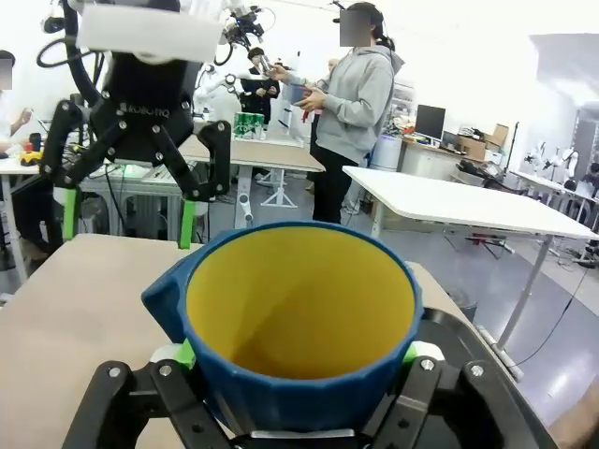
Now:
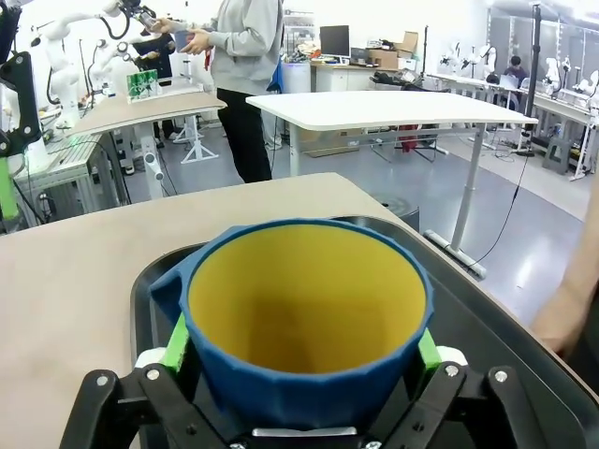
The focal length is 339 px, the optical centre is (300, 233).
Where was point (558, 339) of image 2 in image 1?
[568, 443]
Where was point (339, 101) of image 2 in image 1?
[427, 189]
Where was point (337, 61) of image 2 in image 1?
[428, 142]
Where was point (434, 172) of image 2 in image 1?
[498, 270]
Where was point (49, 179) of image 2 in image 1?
[142, 187]
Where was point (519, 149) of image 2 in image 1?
[582, 259]
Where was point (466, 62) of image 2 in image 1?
[548, 163]
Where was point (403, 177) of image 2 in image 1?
[467, 269]
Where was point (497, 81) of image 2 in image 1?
[574, 188]
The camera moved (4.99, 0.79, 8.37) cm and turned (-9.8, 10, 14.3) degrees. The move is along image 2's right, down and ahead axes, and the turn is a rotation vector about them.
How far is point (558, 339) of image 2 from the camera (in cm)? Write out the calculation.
Match in image 1: (568, 443)
Lens distortion: too large to triangulate
Depth by eye ≈ 30.1 cm
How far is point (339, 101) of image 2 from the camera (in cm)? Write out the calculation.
Match in image 1: (427, 189)
Lens distortion: too large to triangulate
Depth by eye ≈ 114.3 cm
